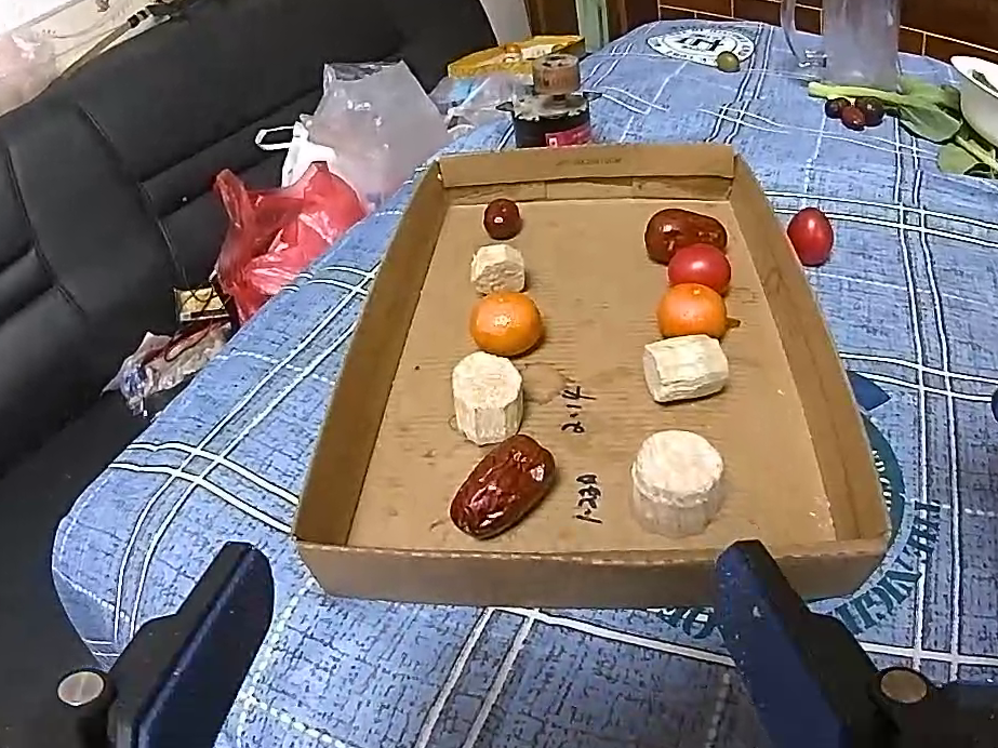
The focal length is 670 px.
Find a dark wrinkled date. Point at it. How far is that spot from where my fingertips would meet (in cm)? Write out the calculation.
Where the fingertips would meet: at (491, 543), depth ~ 13.1 cm
Dark wrinkled date: at (509, 483), depth ~ 24.2 cm
Ahead = object depth - fingertip depth = 24.2 - 13.1 = 11.1 cm
Right of the fingertips ~ 0.7 cm
Down from the fingertips ~ 0.7 cm
Straight-line distance = sqrt(ahead**2 + right**2 + down**2) = sqrt(11.1**2 + 0.7**2 + 0.7**2) = 11.1 cm
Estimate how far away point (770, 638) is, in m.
0.09
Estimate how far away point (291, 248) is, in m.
0.81
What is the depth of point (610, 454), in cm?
27.2
